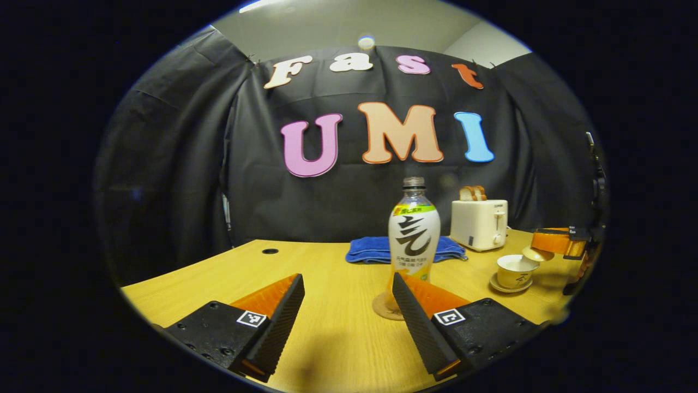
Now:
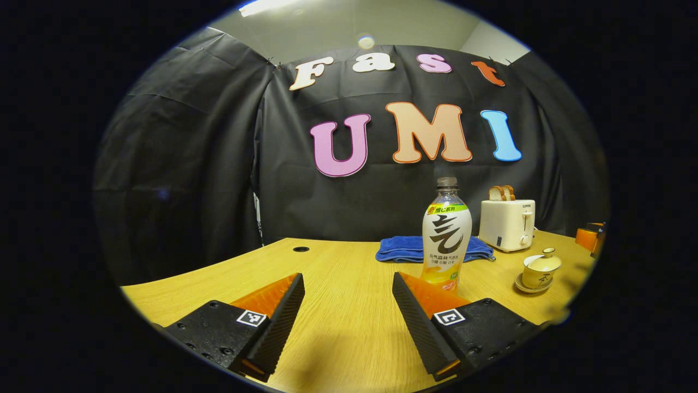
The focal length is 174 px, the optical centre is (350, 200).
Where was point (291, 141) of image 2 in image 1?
[262, 140]
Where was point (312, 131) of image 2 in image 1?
[283, 130]
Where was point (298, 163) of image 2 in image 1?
[267, 163]
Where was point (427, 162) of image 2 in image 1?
[398, 162]
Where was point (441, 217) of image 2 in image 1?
[407, 218]
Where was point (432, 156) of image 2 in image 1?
[402, 156]
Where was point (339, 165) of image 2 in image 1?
[308, 165]
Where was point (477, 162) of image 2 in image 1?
[448, 163]
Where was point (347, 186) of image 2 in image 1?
[316, 187]
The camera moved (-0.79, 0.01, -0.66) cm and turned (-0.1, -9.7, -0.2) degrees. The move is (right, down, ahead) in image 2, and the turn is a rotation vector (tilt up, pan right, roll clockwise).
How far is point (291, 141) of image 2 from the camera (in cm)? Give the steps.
Match in image 1: (262, 140)
Lens distortion: too large to triangulate
Depth ≈ 90.1 cm
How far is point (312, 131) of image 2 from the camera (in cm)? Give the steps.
Match in image 1: (283, 130)
Lens distortion: too large to triangulate
Depth ≈ 88.9 cm
